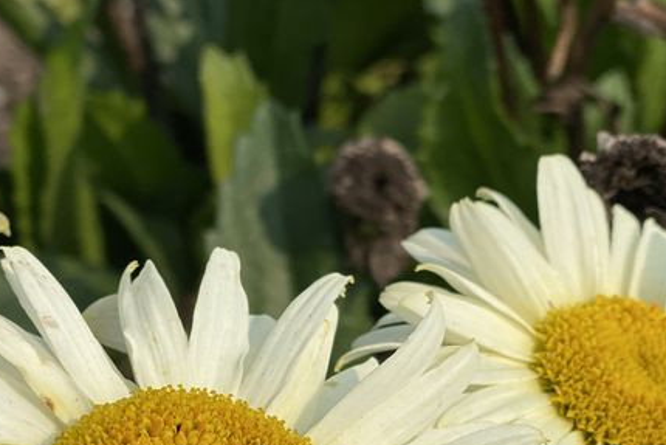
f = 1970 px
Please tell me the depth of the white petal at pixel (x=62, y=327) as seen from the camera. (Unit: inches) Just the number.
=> 7.9
